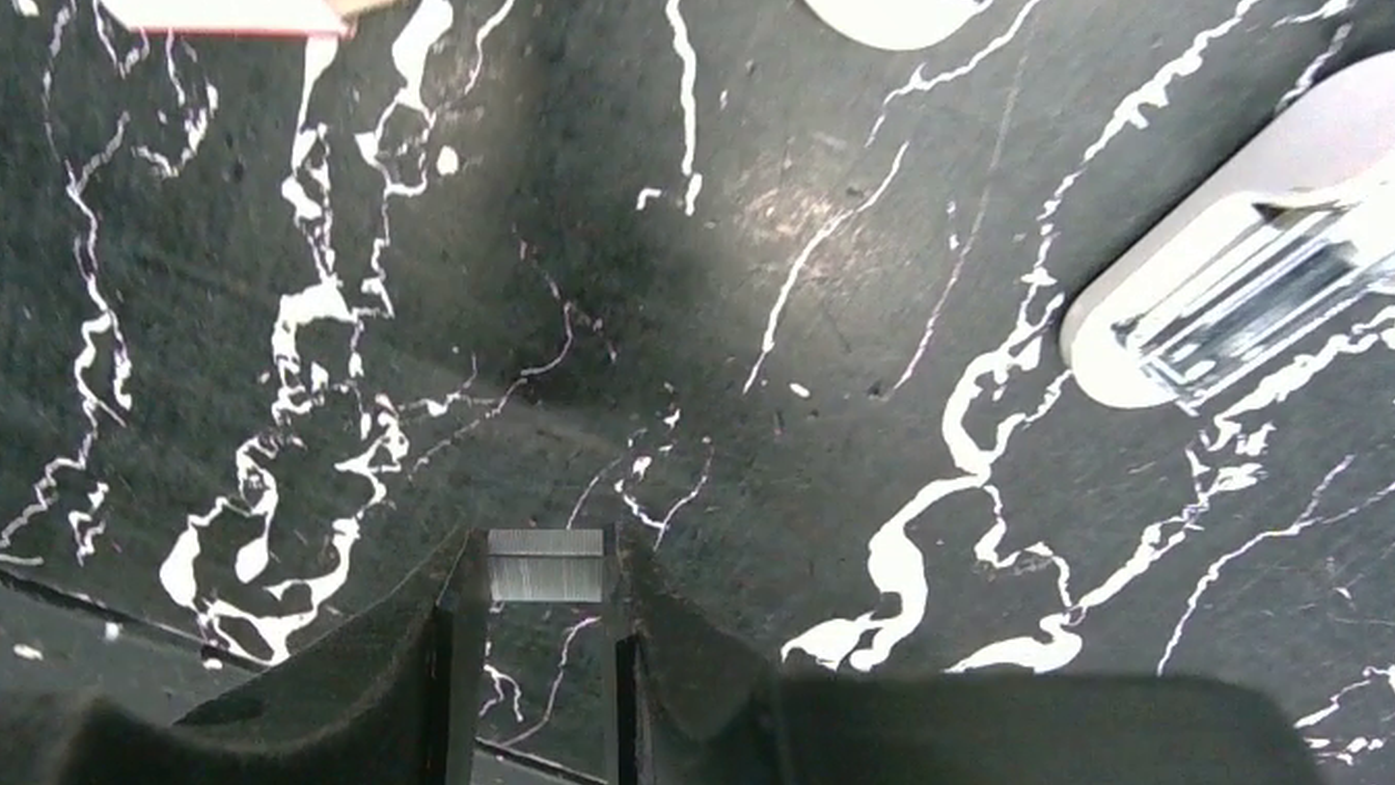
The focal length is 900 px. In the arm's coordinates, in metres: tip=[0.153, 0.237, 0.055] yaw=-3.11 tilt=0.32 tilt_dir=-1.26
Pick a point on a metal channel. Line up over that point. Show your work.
Metal channel: pixel (1288, 283)
Where the gripper would land: (541, 543)
Error right in the image ~ 0.122 m
Error up in the image ~ 0.038 m
Image right, in the arm's axes = (cos(yaw), sin(yaw)) = (cos(-3.11), sin(-3.11)) = (-1.000, -0.032)
Image up, in the arm's axes = (-sin(yaw), cos(yaw)) = (0.032, -1.000)
Move = error right * image right + error up * image up = 0.122 * (-1.000, -0.032) + 0.038 * (0.032, -1.000) = (-0.121, -0.042) m
Goal = tip + move = (0.153, 0.237) + (-0.121, -0.042) = (0.032, 0.195) m
Length of the move = sqrt((-0.121)**2 + (-0.042)**2) = 0.128 m
Lined up before the move (within 0.02 m)? 0.128 >= 0.02, so no
